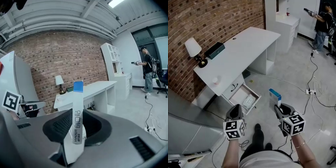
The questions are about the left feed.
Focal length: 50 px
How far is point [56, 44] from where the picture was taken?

About 3.2 ft.

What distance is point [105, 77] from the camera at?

About 6.1 ft.

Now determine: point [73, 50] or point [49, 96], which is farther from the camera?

Point [73, 50].

